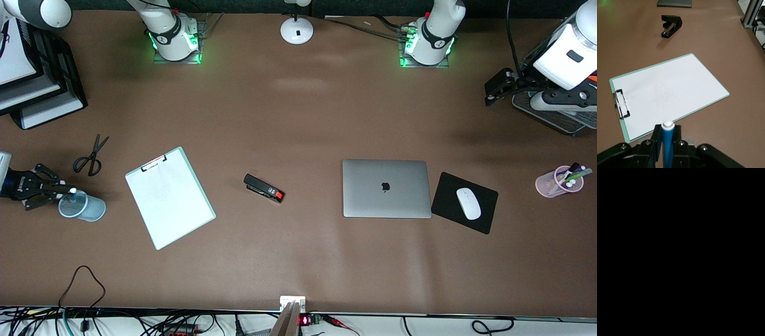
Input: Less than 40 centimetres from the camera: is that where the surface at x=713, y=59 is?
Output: no
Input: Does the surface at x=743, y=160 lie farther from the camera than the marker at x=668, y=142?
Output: yes
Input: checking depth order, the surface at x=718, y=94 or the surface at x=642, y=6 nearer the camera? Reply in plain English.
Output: That would be the surface at x=718, y=94.
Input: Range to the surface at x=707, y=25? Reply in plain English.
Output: The camera is 68.0 centimetres from the surface at x=707, y=25.
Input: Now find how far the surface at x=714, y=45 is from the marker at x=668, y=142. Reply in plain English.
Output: Just about 49.9 centimetres.
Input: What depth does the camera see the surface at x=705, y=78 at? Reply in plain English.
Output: About 44.1 centimetres from the camera.
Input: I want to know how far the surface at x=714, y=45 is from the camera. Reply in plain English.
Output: It's about 56.9 centimetres away.
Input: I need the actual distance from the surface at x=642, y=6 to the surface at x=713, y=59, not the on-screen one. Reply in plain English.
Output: Roughly 58.7 centimetres in a straight line.
